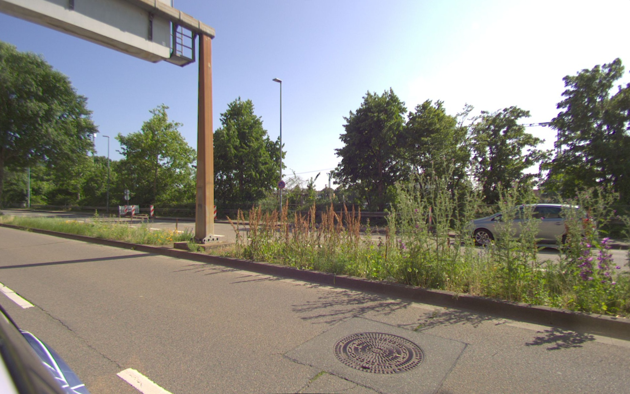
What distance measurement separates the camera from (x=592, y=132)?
15534 millimetres

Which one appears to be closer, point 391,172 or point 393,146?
point 393,146

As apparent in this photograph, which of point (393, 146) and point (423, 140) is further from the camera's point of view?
point (393, 146)

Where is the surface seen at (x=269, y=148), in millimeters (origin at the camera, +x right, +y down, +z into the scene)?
(-3909, -4423, 31540)

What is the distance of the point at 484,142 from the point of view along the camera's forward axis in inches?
684

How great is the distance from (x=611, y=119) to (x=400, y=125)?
9.32 m

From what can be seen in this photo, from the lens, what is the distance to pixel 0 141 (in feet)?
78.0

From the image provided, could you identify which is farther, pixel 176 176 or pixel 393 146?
pixel 176 176

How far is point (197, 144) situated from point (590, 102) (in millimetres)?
19316

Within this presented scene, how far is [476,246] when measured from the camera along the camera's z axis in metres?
5.20

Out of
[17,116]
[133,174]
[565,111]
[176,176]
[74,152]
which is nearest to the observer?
[565,111]

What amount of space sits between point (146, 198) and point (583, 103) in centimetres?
4087

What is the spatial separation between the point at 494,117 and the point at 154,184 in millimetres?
36713

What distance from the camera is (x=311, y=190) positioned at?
29.6 m

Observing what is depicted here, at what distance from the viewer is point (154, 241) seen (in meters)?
9.99

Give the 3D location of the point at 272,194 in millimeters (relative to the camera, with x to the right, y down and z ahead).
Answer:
(-3369, -138, 29483)

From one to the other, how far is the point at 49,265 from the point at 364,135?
1886 cm

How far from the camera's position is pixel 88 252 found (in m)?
9.16

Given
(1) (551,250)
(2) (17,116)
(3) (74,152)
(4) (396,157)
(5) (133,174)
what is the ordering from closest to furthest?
(1) (551,250)
(4) (396,157)
(2) (17,116)
(3) (74,152)
(5) (133,174)

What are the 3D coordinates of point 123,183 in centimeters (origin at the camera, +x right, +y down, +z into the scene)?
(-2654, -171, 4668)

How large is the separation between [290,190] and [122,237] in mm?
20127

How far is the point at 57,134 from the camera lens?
2635cm

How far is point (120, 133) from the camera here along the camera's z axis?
123ft
